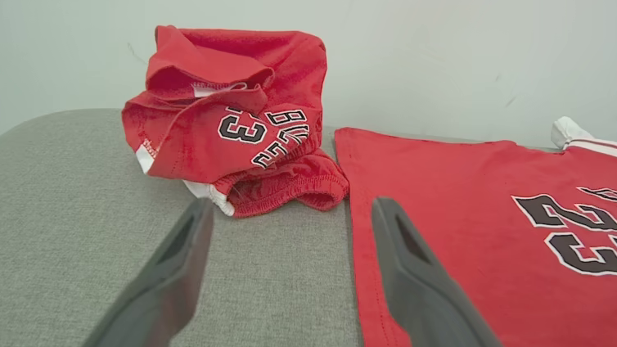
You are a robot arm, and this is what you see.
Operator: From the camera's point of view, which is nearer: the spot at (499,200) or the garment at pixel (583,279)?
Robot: The garment at pixel (583,279).
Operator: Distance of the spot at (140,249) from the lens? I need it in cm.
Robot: 24.3 centimetres.
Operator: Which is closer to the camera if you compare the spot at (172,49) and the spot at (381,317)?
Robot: The spot at (381,317).
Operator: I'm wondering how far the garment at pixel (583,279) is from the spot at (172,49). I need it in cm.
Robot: 30.9 centimetres.
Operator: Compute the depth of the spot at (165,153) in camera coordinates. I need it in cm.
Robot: 24.0 centimetres.
